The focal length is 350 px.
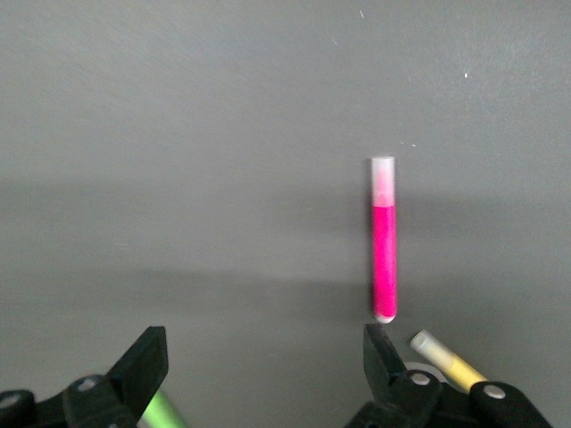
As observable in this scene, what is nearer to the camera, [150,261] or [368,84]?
[368,84]

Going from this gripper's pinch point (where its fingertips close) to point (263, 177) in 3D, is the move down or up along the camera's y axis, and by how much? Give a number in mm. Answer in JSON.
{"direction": "up", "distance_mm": 92}

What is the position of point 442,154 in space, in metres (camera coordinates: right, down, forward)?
(0.115, -0.047, 0.257)

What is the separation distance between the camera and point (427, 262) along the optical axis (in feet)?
0.92

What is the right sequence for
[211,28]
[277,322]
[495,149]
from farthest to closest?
[277,322]
[495,149]
[211,28]

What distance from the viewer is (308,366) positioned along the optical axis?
0.30 meters

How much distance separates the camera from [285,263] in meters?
0.28

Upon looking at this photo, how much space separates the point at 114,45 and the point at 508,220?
0.32 m

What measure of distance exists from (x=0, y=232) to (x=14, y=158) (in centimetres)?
6.2

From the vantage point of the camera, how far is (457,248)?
0.907ft

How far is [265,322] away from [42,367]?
20.3 centimetres

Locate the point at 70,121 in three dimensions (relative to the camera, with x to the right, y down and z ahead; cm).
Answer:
(-15.9, -7.0, 24.9)

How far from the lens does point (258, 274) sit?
0.923 ft

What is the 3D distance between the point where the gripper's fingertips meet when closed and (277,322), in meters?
0.13

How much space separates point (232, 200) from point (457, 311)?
20.9cm

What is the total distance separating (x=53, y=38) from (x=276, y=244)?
213 millimetres

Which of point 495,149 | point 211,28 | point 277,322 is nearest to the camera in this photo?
point 211,28

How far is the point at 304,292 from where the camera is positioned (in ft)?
0.94

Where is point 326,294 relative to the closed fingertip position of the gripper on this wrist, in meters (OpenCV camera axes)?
(0.042, 0.001, 0.122)

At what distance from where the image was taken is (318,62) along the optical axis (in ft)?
0.79

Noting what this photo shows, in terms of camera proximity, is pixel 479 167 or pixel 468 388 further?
pixel 468 388

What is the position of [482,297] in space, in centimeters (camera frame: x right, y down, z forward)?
(16.3, 6.7, 28.8)

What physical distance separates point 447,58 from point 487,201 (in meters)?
0.11

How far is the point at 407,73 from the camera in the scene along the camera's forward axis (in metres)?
0.24

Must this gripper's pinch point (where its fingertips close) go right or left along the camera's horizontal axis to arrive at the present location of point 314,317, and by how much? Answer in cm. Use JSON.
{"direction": "right", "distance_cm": 3.2}

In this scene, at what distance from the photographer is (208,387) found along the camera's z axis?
309 mm
